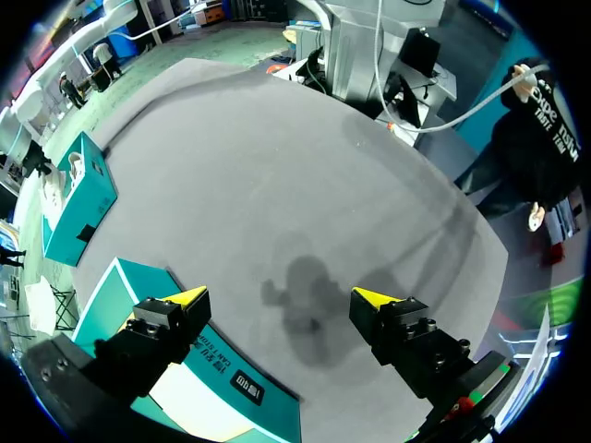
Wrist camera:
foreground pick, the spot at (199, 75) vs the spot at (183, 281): The spot at (183, 281)
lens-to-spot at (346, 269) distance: 33.1 cm
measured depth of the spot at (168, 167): 41.3 cm
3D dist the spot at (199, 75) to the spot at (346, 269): 86.2 cm
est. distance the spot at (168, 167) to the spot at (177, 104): 29.2 cm
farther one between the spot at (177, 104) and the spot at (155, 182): The spot at (177, 104)
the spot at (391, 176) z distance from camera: 39.1 cm
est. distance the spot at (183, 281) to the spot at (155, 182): 26.2 cm
